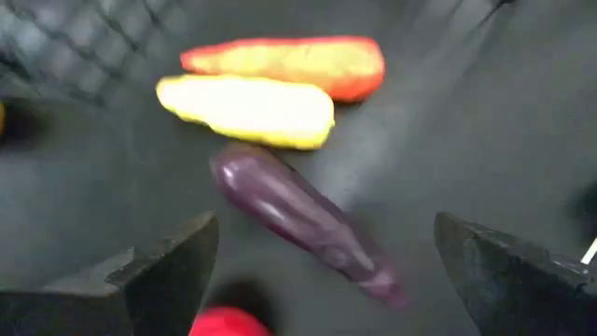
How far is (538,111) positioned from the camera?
22.9 cm

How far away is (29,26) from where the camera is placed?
0.735 feet

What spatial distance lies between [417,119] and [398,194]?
5.9 centimetres

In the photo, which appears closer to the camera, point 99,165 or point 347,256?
point 347,256

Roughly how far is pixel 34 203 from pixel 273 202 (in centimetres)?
18.1

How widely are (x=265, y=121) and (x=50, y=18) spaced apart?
190mm

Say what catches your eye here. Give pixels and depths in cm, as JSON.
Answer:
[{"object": "dark purple toy eggplant", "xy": [303, 219], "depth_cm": 18.1}, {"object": "orange carrot", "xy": [290, 63], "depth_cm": 19.8}]

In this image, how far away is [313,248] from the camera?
0.607ft

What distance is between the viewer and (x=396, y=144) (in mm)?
225

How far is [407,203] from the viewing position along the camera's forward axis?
222 millimetres

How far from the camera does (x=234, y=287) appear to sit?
0.708 feet

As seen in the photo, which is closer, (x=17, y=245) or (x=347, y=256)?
(x=347, y=256)

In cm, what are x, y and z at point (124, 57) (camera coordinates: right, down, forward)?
(-13.2, -8.5, 22.4)

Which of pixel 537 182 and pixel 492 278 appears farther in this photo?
pixel 537 182

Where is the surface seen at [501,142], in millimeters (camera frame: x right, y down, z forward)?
(152, -22, 227)

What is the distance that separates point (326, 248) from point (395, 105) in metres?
0.119

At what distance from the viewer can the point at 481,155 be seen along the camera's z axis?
0.226 meters

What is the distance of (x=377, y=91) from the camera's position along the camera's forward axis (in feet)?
0.745
